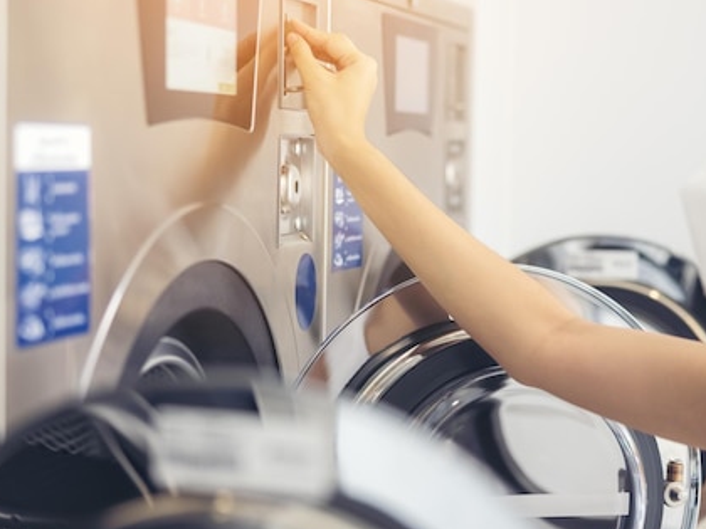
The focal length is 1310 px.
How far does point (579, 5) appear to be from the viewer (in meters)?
3.52

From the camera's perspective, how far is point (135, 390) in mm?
1011

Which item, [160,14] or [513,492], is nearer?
[160,14]

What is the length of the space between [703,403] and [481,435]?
60cm

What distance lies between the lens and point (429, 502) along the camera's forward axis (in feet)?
3.31

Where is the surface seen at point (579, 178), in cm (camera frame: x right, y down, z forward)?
(61, -23, 355)

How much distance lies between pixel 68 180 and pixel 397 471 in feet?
1.35

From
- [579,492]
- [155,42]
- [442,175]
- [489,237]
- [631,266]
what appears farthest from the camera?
[489,237]

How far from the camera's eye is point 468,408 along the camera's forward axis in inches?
77.3

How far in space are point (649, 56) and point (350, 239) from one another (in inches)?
72.6

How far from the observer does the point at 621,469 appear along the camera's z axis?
1.88 metres

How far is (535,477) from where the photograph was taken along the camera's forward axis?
208 cm

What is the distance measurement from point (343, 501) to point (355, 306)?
0.99 metres

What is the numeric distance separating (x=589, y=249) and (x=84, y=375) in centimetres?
181

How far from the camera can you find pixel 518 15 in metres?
3.58

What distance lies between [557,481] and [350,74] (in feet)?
2.50

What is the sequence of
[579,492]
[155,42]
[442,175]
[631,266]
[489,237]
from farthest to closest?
[489,237] > [631,266] > [442,175] > [579,492] > [155,42]

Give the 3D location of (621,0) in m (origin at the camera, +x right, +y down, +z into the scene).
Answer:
(0.72, -0.71, 3.48)

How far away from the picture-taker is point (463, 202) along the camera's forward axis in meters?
2.45

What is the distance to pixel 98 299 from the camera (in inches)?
49.3

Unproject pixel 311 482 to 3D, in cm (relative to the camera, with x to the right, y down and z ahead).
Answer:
(-3, 16, 94)

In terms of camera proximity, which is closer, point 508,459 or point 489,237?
point 508,459

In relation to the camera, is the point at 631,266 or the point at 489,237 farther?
the point at 489,237
